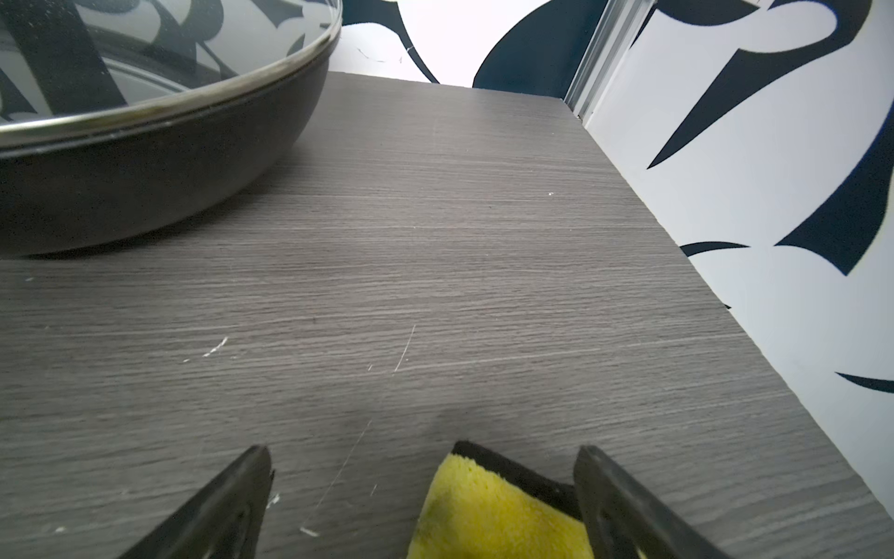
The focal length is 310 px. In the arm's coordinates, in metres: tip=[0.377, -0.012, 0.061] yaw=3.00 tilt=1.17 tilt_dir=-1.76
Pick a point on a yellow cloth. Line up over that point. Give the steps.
Yellow cloth: pixel (482, 519)
Where the gripper would land: (435, 481)
Error right in the image: about 0.016 m
Error up in the image: about -0.011 m
Image right, in the arm's axes = (cos(yaw), sin(yaw)) = (cos(3.00), sin(3.00)) = (-0.990, 0.141)
Image up, in the arm's axes = (-sin(yaw), cos(yaw)) = (-0.141, -0.990)
Move = error right * image right + error up * image up = 0.016 * (-0.990, 0.141) + (-0.011) * (-0.141, -0.990) = (-0.014, 0.013) m
Target = tip + move = (0.377, -0.012) + (-0.014, 0.013) = (0.363, 0.001) m
Length of the move = sqrt((-0.014)^2 + 0.013^2) = 0.019 m
Lined up before moving (within 0.02 m)? 0.019 < 0.02, so yes
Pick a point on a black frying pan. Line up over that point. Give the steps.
Black frying pan: pixel (113, 164)
Where the gripper would land: (435, 481)
Error right in the image: about -0.121 m
Error up in the image: about 0.075 m
Image right, in the arm's axes = (cos(yaw), sin(yaw)) = (cos(3.00), sin(3.00)) = (-0.990, 0.141)
Image up, in the arm's axes = (-sin(yaw), cos(yaw)) = (-0.141, -0.990)
Move = error right * image right + error up * image up = -0.121 * (-0.990, 0.141) + 0.075 * (-0.141, -0.990) = (0.109, -0.091) m
Target = tip + move = (0.377, -0.012) + (0.109, -0.091) = (0.486, -0.103) m
Length of the move = sqrt(0.109^2 + (-0.091)^2) = 0.142 m
Lined up before moving (within 0.02 m)? 0.142 >= 0.02, so no
